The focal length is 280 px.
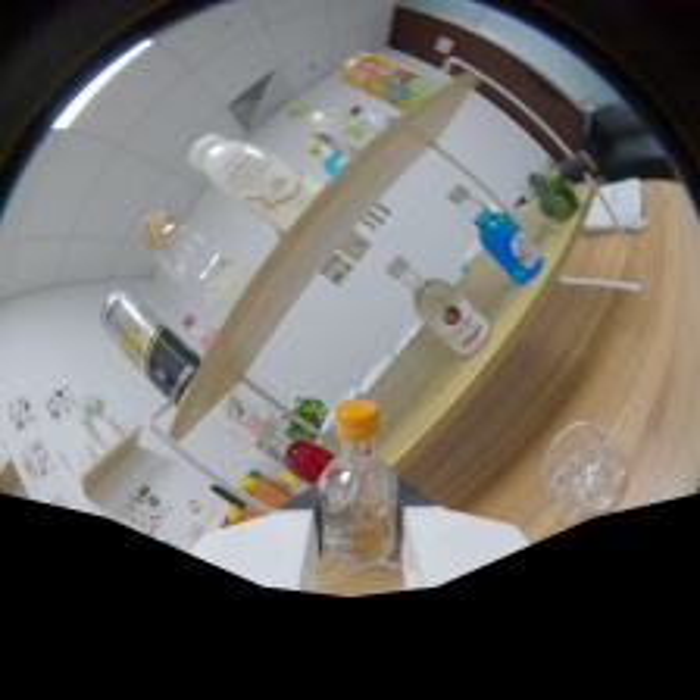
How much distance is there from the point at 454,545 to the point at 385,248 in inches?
80.26

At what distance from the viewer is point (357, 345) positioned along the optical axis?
6.845 ft

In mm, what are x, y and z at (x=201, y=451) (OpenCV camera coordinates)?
(-700, 470, 1089)

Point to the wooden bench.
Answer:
(626, 345)

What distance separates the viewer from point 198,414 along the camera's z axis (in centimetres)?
24.1

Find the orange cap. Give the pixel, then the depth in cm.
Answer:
(357, 420), 8.7 cm

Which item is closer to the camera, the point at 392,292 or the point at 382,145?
the point at 382,145

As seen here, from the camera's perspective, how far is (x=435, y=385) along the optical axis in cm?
23.6

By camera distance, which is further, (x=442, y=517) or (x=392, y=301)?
(x=392, y=301)

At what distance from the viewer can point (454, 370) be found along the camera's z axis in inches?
8.83

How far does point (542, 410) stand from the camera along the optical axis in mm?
274

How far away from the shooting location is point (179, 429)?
20.7 centimetres

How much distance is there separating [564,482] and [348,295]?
75.86 inches

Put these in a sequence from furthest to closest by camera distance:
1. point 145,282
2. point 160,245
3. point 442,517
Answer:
point 145,282 → point 160,245 → point 442,517

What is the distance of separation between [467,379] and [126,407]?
132.5 centimetres

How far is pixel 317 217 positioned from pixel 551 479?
272 mm

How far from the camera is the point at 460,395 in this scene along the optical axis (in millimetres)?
195

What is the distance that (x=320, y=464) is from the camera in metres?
0.233

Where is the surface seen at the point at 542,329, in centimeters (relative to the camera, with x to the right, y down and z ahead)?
(31.1, -3.6, 36.2)
